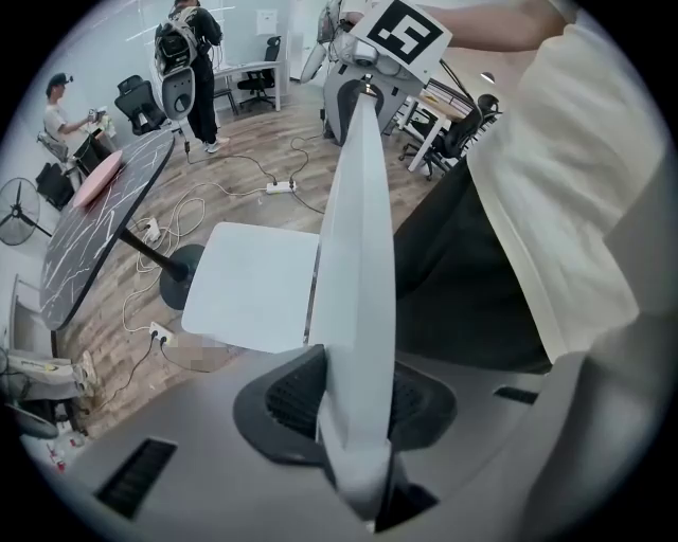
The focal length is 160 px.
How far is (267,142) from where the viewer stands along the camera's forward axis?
4.330 feet

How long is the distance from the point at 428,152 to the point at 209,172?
89.47 inches

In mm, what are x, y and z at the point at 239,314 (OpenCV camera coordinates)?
(-270, 122, 377)

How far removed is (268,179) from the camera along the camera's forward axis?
1.128 meters

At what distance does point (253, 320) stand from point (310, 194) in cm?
103.4

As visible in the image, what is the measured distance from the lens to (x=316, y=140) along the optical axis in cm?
143.7

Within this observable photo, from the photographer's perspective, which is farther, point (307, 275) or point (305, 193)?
point (305, 193)

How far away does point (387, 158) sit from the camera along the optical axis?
1.545m

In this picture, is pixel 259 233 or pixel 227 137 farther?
pixel 227 137

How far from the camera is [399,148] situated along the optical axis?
169.8 centimetres

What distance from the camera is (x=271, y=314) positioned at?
1.278ft

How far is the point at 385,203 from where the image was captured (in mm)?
86

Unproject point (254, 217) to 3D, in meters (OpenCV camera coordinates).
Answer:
(-0.590, -0.352, 0.988)

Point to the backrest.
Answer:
[361, 253]

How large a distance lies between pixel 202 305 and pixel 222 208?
94.4 cm

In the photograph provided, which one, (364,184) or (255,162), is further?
(255,162)

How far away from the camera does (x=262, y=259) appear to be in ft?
1.498

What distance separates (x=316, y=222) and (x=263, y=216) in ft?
1.212
